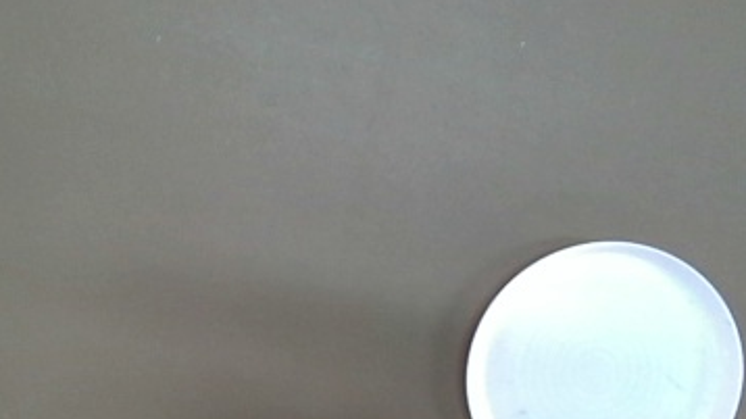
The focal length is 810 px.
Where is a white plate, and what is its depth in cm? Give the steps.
Pixel: (605, 374)
Endpoints: (465, 375), (742, 375)
Apparent size = 742 - 465 = 277 px
True size ≈ 18.7 cm
Depth = focal length × true size / apparent size = 810 × 18.7 / 277 = 54.7 cm
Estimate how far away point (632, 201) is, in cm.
54.2
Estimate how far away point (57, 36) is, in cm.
53.9
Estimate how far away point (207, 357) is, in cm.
56.9
